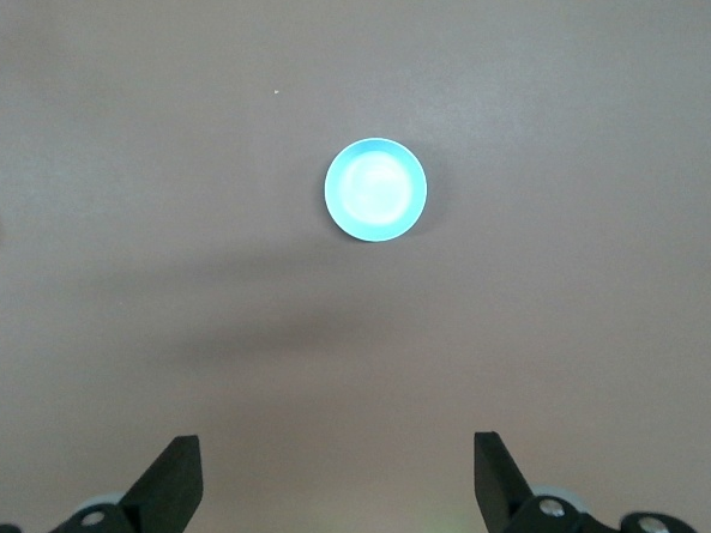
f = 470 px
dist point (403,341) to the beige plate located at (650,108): Not in view
blue bowl position in the image: (377,189)
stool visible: False
